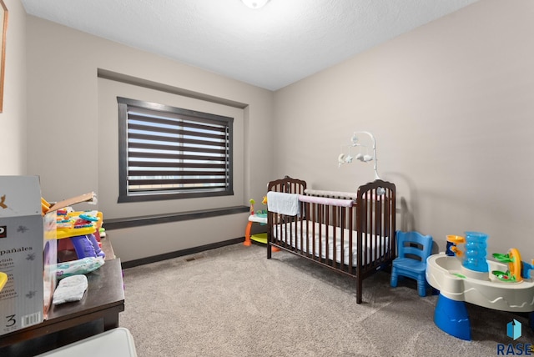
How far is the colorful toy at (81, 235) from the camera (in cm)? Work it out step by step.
Edges: (70, 208), (70, 261)
True size ≈ 29.3 cm
Size in pixels = 261 - 208 = 53 px
Focal length ≈ 230 px
Depth = focal length × true size / size in pixels = 230 × 29.3 / 53 = 127.2 cm
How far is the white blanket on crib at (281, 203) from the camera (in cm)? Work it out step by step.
Edges: (266, 202), (299, 205)
True size ≈ 34.4 cm
Size in pixels = √((299 - 266)² + (205 - 202)²) = 33 px
Depth = focal length × true size / size in pixels = 230 × 34.4 / 33 = 239.8 cm
